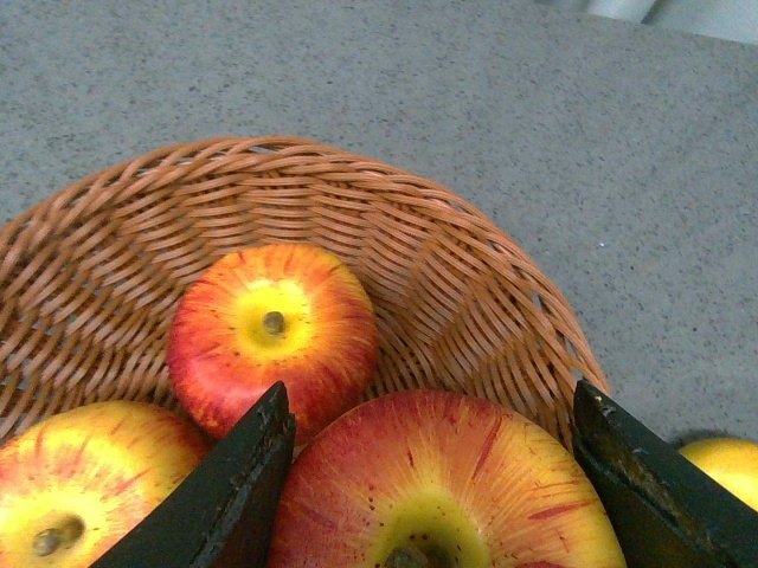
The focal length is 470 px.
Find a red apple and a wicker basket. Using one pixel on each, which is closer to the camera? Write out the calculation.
Red apple: at (277, 312), depth ≈ 14.8 cm
Wicker basket: at (101, 260), depth ≈ 18.4 cm
Depths: 14.8 < 18.4
Answer: red apple
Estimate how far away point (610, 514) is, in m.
0.078
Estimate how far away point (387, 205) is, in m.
0.196
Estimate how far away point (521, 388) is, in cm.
18.5
